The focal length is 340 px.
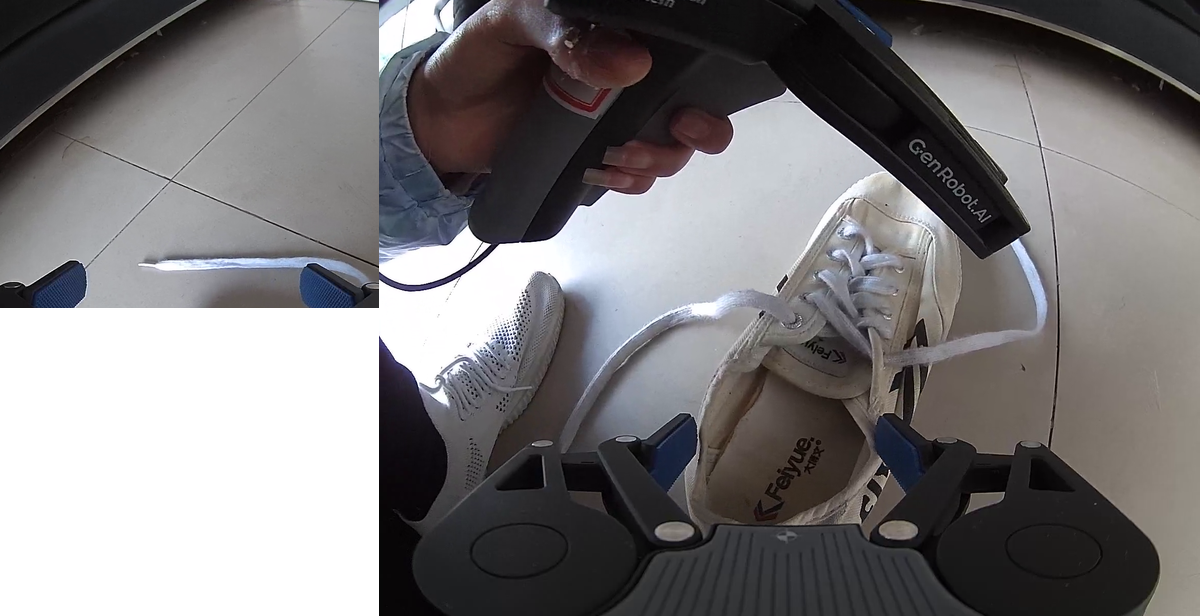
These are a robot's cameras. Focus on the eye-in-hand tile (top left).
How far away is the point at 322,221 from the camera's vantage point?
11.80 inches

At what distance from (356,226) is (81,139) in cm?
43.3

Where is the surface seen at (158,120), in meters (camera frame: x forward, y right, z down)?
(0.511, -0.047, -0.051)

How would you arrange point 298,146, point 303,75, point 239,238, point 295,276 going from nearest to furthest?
point 295,276 < point 239,238 < point 298,146 < point 303,75

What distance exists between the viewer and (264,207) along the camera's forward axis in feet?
1.10

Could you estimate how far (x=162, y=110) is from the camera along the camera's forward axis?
0.53 metres

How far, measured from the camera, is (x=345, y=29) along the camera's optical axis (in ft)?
1.94

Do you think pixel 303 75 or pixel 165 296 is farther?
pixel 303 75

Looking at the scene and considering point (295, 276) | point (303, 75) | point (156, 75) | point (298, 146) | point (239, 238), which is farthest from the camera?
point (156, 75)

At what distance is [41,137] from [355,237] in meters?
0.55

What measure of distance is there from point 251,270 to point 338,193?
0.403 feet

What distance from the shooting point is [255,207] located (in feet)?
1.11

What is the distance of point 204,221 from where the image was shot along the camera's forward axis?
1.128 ft

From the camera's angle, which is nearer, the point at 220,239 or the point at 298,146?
the point at 220,239

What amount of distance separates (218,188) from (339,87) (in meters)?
0.24

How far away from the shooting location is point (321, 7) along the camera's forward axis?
71.3 cm

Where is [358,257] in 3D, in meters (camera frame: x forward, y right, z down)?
(0.258, 0.147, 0.088)

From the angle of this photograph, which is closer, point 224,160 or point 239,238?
point 239,238

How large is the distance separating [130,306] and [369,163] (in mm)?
289

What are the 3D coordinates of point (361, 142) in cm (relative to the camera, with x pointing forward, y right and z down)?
(36.1, 20.2, -1.8)

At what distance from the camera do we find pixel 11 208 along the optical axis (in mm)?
466

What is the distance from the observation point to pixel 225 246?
1.025 ft

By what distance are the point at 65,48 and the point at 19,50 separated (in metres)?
0.08
